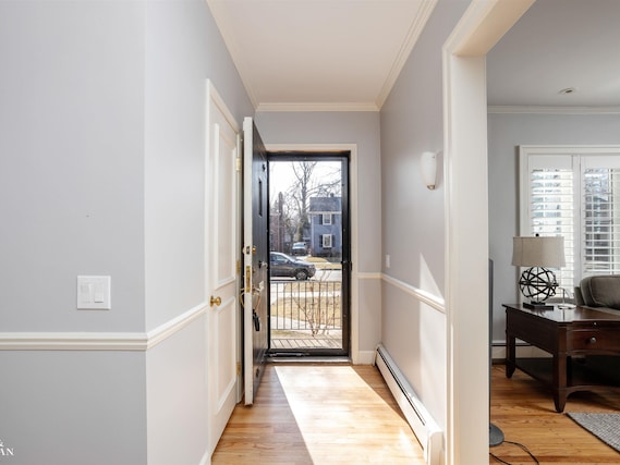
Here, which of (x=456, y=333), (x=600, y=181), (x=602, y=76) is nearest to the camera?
(x=456, y=333)

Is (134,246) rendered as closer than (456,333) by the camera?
Yes

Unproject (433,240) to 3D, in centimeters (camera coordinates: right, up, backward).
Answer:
(69, -4, -190)

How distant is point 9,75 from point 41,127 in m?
0.22

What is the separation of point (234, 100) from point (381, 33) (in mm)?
1112

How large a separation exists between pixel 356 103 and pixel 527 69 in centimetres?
141

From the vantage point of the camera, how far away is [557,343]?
2467 mm

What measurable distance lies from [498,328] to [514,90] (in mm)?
2270

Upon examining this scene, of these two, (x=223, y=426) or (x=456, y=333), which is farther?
(x=223, y=426)

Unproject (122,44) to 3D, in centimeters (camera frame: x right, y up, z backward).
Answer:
(-65, 65, -112)

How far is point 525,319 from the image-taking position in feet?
9.29

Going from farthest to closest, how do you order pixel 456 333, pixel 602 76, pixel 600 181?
pixel 600 181
pixel 602 76
pixel 456 333

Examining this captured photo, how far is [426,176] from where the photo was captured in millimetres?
1914

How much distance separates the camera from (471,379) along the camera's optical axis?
160cm

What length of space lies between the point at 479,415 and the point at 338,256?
214 centimetres

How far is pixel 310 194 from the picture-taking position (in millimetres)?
3564

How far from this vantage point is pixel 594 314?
8.77ft

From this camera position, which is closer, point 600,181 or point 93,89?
point 93,89

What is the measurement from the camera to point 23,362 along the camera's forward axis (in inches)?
43.8

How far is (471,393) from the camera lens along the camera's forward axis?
160 cm

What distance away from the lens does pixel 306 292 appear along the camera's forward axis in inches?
146

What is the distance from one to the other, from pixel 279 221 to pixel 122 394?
250cm

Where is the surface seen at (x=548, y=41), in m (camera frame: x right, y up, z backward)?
(1.63, 1.30, -2.35)
